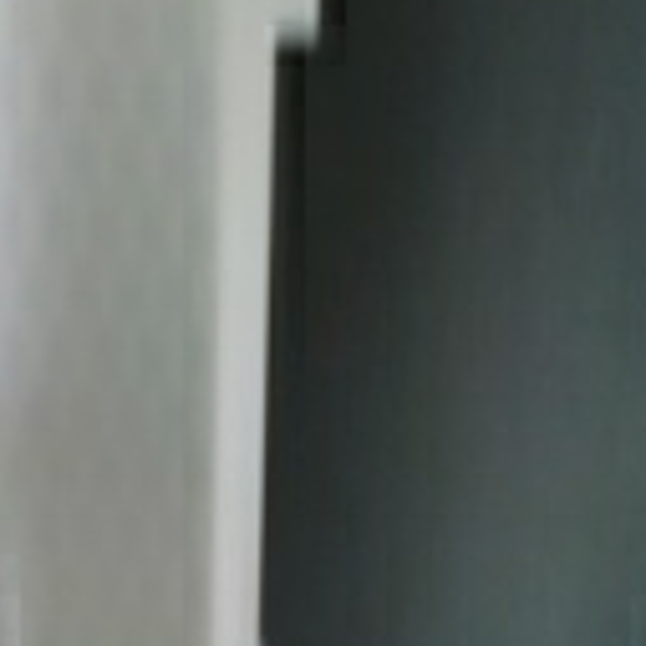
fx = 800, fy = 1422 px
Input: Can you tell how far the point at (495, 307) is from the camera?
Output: about 128mm
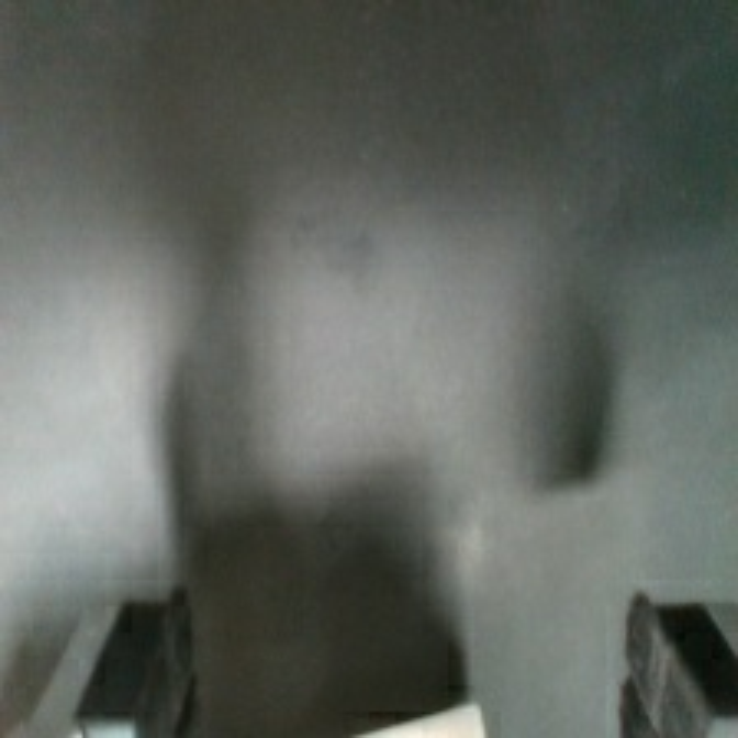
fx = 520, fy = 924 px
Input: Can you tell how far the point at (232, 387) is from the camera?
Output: about 85mm
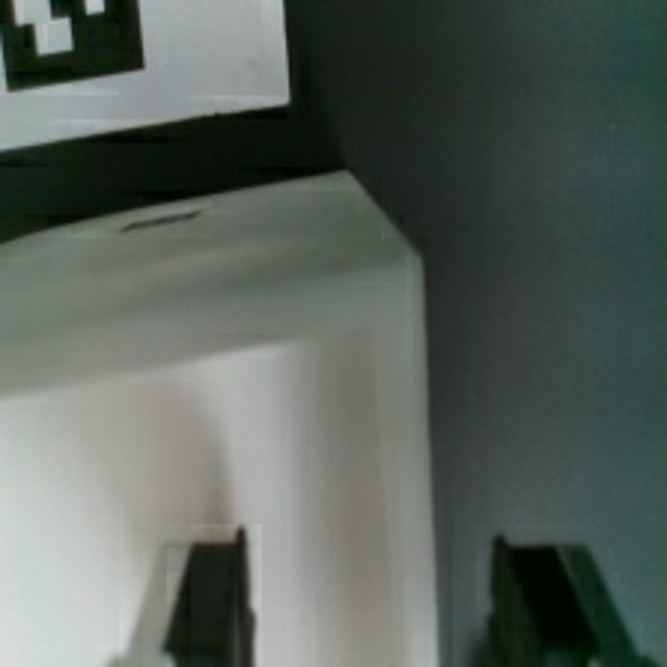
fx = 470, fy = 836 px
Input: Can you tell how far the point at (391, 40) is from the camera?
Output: about 172mm
